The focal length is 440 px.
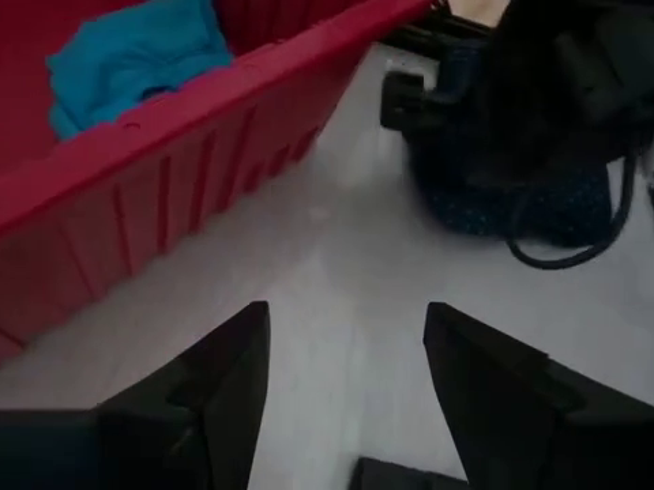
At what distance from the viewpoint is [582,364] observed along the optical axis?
419 mm

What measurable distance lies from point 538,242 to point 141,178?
406mm

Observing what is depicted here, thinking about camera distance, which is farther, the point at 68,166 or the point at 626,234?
the point at 626,234

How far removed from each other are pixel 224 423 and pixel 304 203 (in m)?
0.367

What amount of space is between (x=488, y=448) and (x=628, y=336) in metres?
0.463

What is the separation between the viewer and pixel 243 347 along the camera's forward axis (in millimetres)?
79

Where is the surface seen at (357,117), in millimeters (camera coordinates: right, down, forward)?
(34, -143, 496)

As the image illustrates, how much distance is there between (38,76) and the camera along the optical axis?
39.3 centimetres

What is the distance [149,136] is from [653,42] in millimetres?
259

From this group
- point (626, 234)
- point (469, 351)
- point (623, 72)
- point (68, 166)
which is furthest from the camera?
point (626, 234)

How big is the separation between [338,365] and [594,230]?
29.3 centimetres

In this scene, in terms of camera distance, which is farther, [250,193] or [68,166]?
[250,193]

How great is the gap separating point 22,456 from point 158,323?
0.332 metres

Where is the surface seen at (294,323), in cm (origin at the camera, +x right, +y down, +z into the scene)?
(-2.7, 6.6, 37.2)

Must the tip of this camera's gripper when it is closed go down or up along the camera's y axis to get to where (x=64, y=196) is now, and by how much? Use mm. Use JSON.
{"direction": "up", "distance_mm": 38}

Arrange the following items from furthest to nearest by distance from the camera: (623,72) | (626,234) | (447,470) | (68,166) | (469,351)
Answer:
(626,234) > (447,470) > (623,72) > (68,166) > (469,351)

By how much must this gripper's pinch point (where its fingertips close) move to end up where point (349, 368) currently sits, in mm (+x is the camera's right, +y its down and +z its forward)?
(10, 82, 256)

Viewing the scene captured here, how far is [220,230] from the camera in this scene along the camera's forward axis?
1.291ft

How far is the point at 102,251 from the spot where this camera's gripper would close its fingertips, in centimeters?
21.5

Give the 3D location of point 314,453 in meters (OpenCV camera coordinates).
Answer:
(-0.010, 0.157, 0.329)

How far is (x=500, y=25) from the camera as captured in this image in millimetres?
303

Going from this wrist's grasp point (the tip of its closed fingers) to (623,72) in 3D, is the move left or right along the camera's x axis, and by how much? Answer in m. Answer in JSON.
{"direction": "right", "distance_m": 0.151}

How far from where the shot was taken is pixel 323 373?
35.8 centimetres

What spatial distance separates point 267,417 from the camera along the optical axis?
33.3cm

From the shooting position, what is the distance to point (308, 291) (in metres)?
0.387

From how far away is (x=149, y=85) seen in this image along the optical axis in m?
0.350

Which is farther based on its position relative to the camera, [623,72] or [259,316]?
[623,72]
